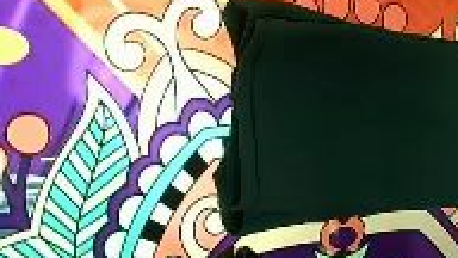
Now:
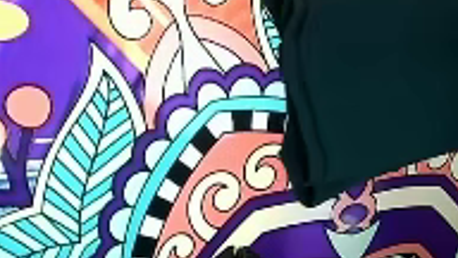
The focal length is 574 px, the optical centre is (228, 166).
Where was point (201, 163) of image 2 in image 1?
[193, 187]
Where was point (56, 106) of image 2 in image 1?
[54, 133]
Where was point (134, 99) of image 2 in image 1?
[129, 127]
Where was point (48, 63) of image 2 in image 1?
[47, 93]
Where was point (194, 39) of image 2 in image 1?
[186, 71]
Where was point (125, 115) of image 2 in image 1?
[120, 142]
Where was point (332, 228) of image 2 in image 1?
[322, 252]
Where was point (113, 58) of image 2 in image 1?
[108, 88]
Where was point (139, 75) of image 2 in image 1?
[134, 104]
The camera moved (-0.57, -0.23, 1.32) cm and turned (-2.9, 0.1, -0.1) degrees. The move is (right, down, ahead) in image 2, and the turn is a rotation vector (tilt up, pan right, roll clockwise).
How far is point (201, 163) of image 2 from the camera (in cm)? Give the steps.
Match in image 1: (193, 187)
Lens distortion: small
With the camera's turn undone = (193, 187) rotated by (2.9, -0.1, 0.1) degrees = (192, 158)
Disparity in x = 192 - 201 = -9 px, too small to triangulate
Depth ≈ 30.9 cm
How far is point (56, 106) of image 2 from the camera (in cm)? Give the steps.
Match in image 1: (54, 133)
Lens distortion: small
With the camera's turn undone = (54, 133) rotated by (2.9, -0.1, 0.1) degrees = (52, 103)
Disparity in x = 52 - 56 = -4 px, too small to triangulate
Depth ≈ 27.0 cm
